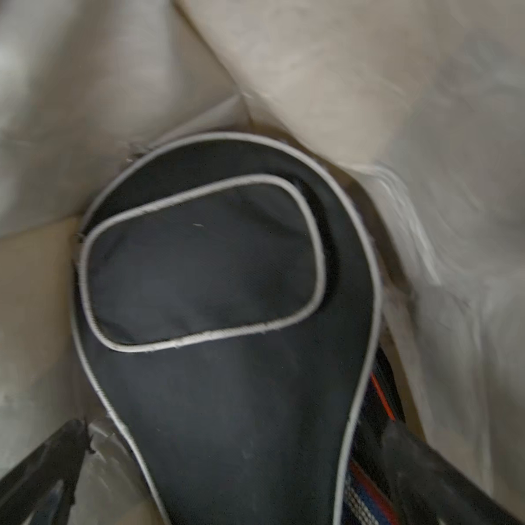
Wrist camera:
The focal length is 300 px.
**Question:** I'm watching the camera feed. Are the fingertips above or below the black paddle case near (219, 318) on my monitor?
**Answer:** The fingertips appear below the black paddle case near (219, 318) in the shot.

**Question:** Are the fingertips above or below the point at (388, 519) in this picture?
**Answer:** In the picture, the fingertips are above the point at (388, 519).

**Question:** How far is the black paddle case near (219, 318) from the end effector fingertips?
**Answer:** The Euclidean distance from the gripper fingertips to the black paddle case near (219, 318) is 81 mm.

